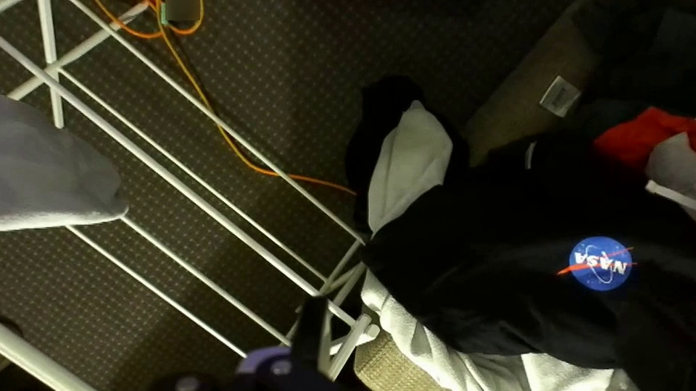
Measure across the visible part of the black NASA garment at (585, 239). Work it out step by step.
Actual size ≈ 25.3 cm
Edges: (490, 353), (637, 177)
Size in pixels = √((637 - 490)² + (353 - 177)²) = 229 px
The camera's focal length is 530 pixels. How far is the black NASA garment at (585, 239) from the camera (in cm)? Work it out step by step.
Depth = focal length × actual size / size in pixels = 530 × 25.3 / 229 = 58.6 cm
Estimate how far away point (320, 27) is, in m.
1.18
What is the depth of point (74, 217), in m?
0.62
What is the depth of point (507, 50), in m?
1.18
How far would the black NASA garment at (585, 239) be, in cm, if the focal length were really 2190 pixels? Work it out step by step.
Depth = focal length × actual size / size in pixels = 2190 × 25.3 / 229 = 242.0 cm
